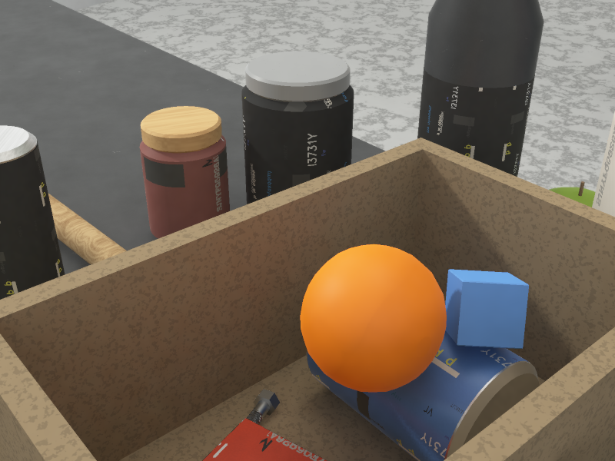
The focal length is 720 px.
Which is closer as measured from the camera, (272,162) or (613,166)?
(613,166)

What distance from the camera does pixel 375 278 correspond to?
312 mm

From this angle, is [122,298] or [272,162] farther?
[272,162]

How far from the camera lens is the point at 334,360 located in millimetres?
317

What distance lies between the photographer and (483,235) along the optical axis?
0.442 metres

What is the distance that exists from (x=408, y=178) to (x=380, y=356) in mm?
178

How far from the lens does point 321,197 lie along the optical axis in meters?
0.412

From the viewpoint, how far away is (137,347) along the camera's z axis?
36.5 centimetres

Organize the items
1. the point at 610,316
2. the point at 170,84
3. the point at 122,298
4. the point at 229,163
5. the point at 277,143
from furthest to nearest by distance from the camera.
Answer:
the point at 170,84
the point at 229,163
the point at 277,143
the point at 610,316
the point at 122,298

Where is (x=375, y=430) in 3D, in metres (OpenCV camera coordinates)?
(0.039, 0.114, 0.408)

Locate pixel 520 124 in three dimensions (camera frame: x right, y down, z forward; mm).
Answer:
(147, -73, 494)

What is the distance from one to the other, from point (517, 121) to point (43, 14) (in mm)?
978

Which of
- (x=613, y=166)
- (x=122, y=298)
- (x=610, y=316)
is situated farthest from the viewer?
(x=613, y=166)

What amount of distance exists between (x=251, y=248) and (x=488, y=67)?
0.654ft

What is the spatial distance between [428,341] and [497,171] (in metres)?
0.152

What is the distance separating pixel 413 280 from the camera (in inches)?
12.45

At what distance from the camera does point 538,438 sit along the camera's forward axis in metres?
0.255

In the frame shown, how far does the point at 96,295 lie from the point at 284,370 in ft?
0.505

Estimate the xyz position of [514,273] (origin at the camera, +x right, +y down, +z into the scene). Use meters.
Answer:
(0.125, 0.026, 0.433)

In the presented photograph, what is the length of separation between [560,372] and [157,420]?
222mm

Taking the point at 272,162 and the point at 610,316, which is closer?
the point at 610,316

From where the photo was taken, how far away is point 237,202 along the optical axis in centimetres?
64.5

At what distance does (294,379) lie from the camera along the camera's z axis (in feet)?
1.454
